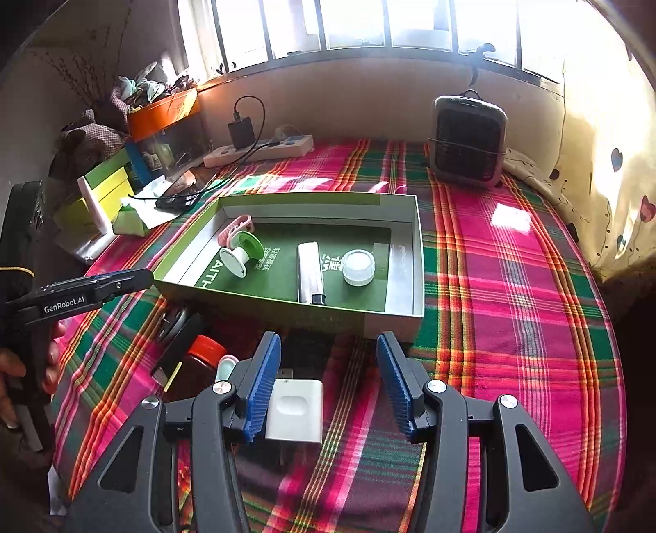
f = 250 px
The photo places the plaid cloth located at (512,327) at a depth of 6.5 inches.
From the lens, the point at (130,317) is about 8.7 inches away.
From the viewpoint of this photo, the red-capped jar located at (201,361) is 6.0 inches away.
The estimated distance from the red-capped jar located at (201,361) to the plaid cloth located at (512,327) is 9.5 inches.
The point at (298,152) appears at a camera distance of 17.8 inches.
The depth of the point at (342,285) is 8.6 inches.
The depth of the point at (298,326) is 7.4 inches.
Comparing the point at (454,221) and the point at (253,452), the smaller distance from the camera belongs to the point at (253,452).
